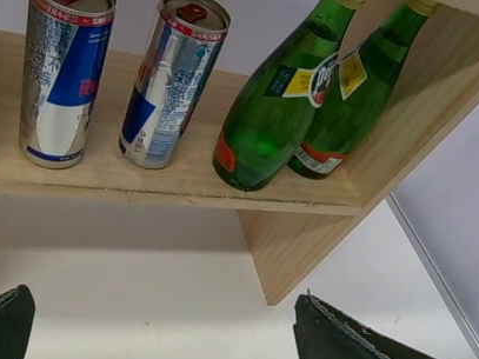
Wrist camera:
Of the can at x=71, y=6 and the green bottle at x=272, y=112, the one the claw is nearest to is the can.
